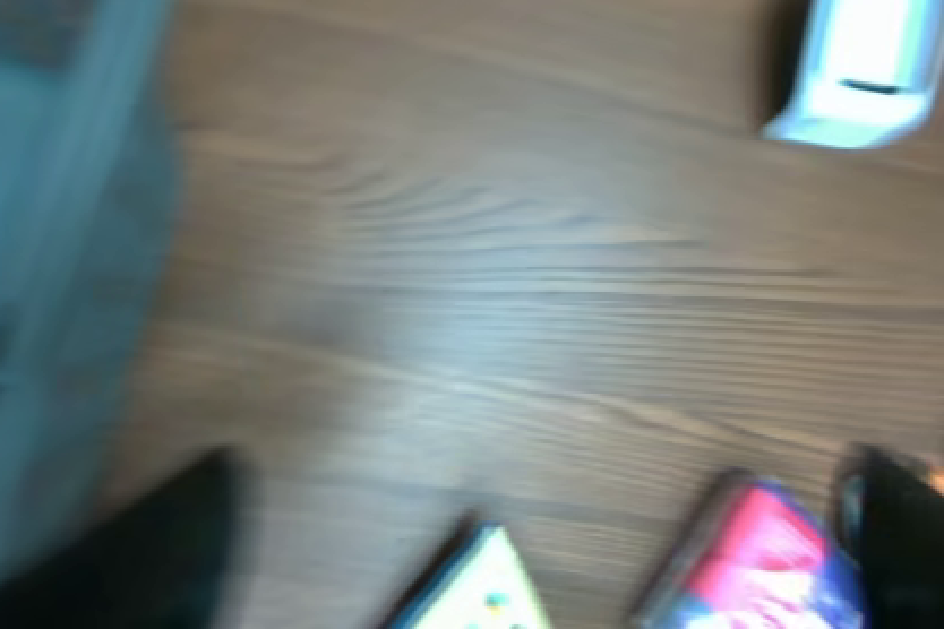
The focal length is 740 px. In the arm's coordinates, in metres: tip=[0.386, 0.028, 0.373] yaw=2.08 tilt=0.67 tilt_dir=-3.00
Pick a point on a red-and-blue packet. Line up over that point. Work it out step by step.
Red-and-blue packet: pixel (757, 573)
Going straight down, the gripper lands at: (357, 374)
Offset right in the picture ~ 0.239 m
Offset up in the picture ~ -0.117 m
Picture right, in the arm's axes = (cos(yaw), sin(yaw)) = (cos(2.08), sin(2.08)) = (-0.487, 0.873)
Picture up, in the arm's axes = (-sin(yaw), cos(yaw)) = (-0.873, -0.487)
Move = offset right * picture right + offset up * picture up = 0.239 * (-0.487, 0.873) + (-0.117) * (-0.873, -0.487) = (-0.014, 0.266) m
Goal = tip + move = (0.386, 0.028) + (-0.014, 0.266) = (0.372, 0.294) m
Length of the move = sqrt((-0.014)**2 + 0.266**2) = 0.266 m
Lined up before the move (within 0.02 m)? 0.266 >= 0.02, so no
